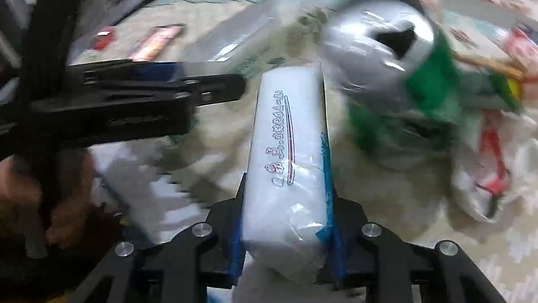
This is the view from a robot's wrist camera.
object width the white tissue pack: 3.4cm
